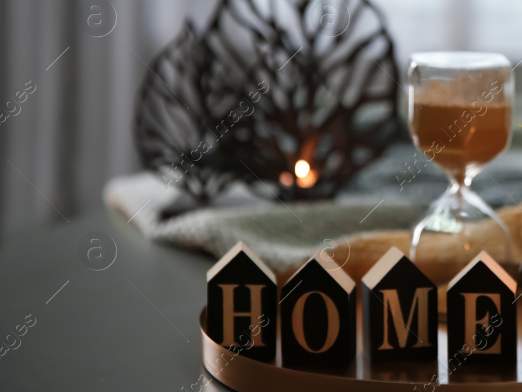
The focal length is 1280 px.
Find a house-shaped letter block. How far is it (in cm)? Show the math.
Pixel: (243, 304)
Edge pixels: (233, 245), (252, 358)
Size in the image = √((252 - 233)² + (358 - 245)²) = 115 px
Actual size ≈ 6.6 cm
Depth = focal length · actual size / size in the image = 1280 · 6.6 / 115 = 73.5 cm
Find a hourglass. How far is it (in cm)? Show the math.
Pixel: (460, 153)
Edge pixels: (447, 282), (462, 52)
Size in the image = √((462 - 447)² + (282 - 52)²) = 230 px
Actual size ≈ 15.5 cm
Depth = focal length · actual size / size in the image = 1280 · 15.5 / 230 = 86.3 cm
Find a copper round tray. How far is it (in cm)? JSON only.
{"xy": [473, 384], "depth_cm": 67.7}
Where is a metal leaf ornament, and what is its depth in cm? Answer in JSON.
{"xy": [272, 81], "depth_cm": 114.7}
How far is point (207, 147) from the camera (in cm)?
117.0
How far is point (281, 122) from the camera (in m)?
1.148
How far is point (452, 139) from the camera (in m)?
0.864
